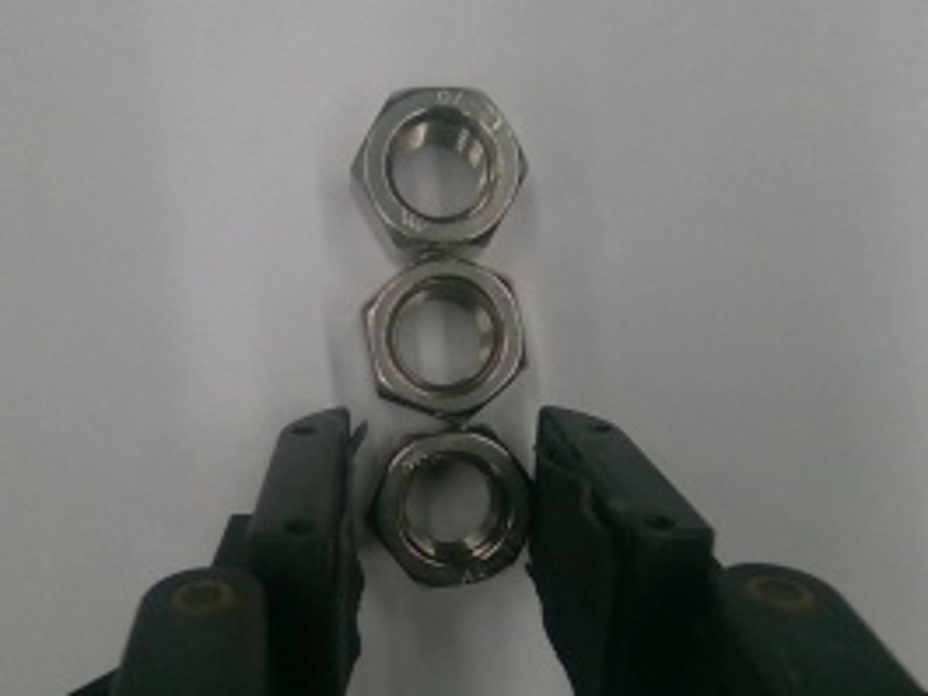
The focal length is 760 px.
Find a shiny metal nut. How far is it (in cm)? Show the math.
Position in the image: (446, 117)
Opposite edges: (355, 169), (523, 169)
Size in pixels = 523 - 355 = 168 px
Real size ≈ 2.2 cm
Depth = focal length * real size / size in pixels = 760 * 2.2 / 168 = 10.0 cm
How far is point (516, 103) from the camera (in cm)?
11.1
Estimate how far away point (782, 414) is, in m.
0.11
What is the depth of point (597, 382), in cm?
11.3
